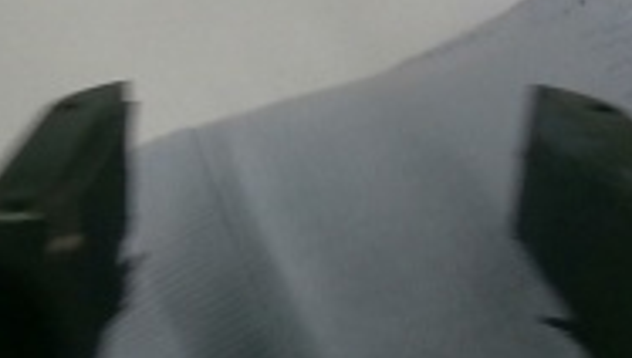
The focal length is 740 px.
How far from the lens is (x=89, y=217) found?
3.12 inches

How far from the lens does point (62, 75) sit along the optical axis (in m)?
0.201

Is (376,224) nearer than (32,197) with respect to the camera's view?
No

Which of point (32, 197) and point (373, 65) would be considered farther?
point (373, 65)

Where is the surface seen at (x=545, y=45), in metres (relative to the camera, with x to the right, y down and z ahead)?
(0.049, -0.029, 0.159)

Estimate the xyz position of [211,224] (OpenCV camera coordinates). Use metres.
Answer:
(-0.023, 0.010, 0.157)

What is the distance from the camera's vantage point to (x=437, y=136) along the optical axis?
156 millimetres

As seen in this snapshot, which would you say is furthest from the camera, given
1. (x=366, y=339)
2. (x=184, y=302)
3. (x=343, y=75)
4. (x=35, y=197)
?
(x=343, y=75)

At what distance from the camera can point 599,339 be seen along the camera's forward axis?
0.277 ft

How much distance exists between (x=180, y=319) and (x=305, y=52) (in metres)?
0.086

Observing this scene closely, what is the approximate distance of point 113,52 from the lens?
0.205 meters

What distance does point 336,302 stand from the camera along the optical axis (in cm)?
14.8

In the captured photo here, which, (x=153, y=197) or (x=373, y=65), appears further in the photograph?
(x=373, y=65)

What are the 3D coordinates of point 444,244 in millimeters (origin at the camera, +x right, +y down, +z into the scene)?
(23, 12, 140)

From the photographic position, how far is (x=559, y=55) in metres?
0.156

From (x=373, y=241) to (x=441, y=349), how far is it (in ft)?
0.103

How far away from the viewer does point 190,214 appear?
0.522 ft

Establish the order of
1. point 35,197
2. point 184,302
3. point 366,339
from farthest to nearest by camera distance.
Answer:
point 184,302 > point 366,339 > point 35,197

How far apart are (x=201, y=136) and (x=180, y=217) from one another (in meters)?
0.018

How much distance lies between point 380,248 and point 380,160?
0.063 ft

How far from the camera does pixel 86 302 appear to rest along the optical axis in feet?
0.261

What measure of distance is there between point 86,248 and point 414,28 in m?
0.149

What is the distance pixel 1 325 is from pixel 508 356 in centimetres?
8.0
